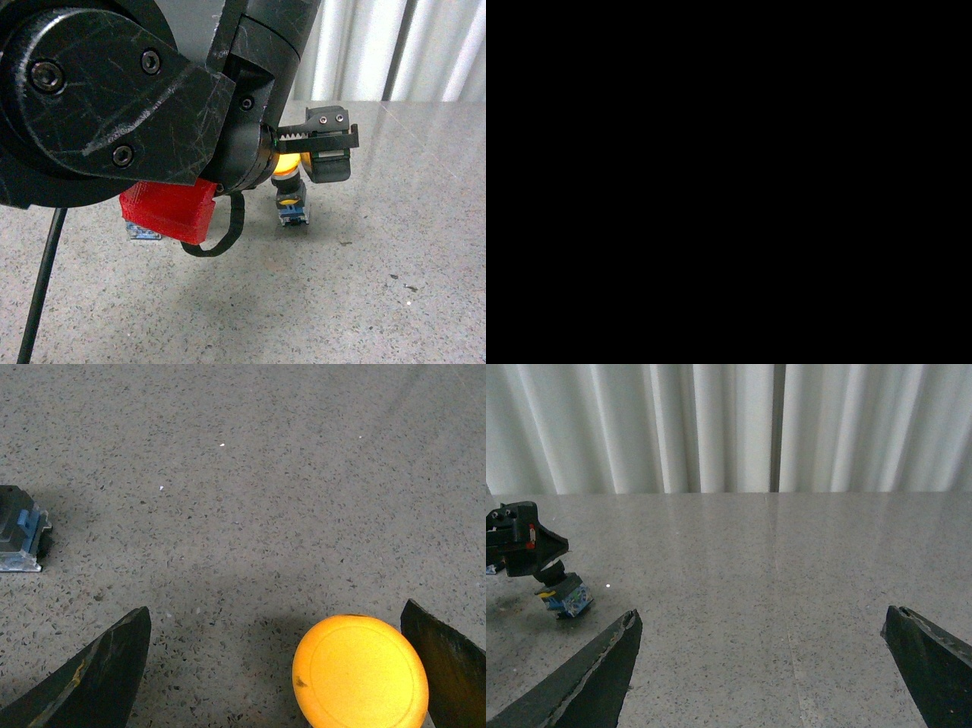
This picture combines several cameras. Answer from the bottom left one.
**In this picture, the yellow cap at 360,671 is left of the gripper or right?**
right

